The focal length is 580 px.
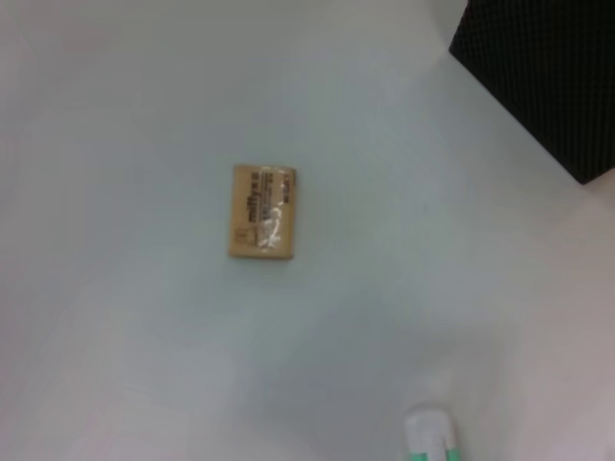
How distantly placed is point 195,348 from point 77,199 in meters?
0.071

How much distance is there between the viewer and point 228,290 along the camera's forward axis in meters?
0.210

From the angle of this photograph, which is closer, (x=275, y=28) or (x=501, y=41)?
(x=501, y=41)

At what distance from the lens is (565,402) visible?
0.656ft

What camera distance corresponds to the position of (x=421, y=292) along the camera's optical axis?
0.681 feet

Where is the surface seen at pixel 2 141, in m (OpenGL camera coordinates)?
(-0.118, 0.034, -0.222)

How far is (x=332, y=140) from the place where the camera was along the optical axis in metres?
0.218

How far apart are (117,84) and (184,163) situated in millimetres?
41

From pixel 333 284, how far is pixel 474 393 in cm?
6.1

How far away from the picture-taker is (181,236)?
213mm

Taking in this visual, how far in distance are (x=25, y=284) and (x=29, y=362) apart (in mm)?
28

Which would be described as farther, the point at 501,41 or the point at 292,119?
the point at 292,119

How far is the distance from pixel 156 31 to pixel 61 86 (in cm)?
4.2

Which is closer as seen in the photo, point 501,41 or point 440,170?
point 501,41

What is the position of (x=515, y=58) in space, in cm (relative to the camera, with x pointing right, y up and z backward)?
(6.5, 5.6, -18.9)

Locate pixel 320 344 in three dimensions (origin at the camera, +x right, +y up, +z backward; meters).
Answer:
(0.002, -0.040, -0.206)

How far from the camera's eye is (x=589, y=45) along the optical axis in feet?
0.514

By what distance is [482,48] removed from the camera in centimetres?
20.0

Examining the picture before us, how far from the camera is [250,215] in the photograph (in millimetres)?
202

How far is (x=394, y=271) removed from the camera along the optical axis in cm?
20.9
